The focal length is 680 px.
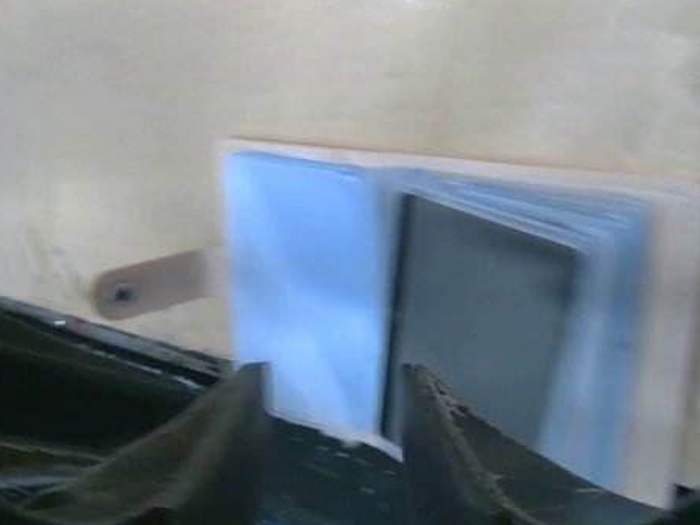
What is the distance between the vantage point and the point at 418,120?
18.9cm

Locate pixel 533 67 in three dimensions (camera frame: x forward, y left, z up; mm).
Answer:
(164, -44, 47)

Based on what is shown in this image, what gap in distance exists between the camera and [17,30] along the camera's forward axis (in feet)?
1.01

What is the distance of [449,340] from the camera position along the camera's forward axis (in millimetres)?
204

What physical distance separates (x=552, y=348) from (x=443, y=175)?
0.06 m

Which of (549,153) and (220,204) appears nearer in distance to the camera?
(549,153)

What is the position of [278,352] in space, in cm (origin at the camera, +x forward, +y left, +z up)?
(25.5, 2.7, -3.4)

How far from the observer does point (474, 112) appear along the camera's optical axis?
0.581ft

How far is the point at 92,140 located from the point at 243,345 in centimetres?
11.6

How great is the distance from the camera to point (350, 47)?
7.69 inches

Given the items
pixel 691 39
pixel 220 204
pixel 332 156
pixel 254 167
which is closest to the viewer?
pixel 691 39

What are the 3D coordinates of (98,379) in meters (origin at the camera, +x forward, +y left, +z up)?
(0.179, 0.067, -0.031)

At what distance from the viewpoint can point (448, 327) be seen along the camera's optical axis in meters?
0.20

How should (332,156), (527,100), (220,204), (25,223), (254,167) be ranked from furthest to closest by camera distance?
(25,223) → (220,204) → (254,167) → (332,156) → (527,100)

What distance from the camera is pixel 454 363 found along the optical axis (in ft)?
0.68

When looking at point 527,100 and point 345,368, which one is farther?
point 345,368

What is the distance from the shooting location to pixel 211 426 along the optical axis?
10.1 centimetres

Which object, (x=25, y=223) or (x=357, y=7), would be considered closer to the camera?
(x=357, y=7)

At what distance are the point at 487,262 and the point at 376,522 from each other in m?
0.12

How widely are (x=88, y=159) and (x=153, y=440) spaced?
238 mm

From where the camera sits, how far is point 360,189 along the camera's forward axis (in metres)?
0.21

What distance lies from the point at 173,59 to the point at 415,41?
10.5 centimetres

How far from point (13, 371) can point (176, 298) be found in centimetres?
9.7
